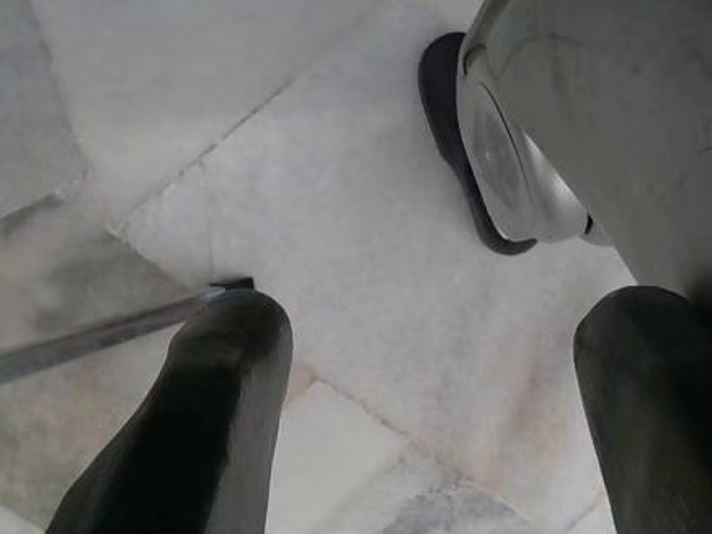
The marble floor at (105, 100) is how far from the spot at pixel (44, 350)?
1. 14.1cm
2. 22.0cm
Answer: 2. 22.0cm
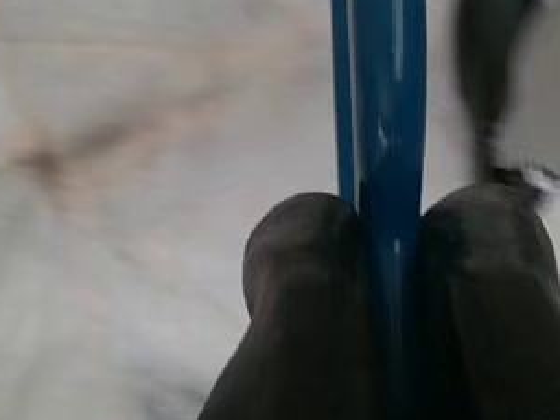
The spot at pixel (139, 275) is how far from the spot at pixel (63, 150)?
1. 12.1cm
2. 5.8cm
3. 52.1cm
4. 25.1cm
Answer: 1. 12.1cm
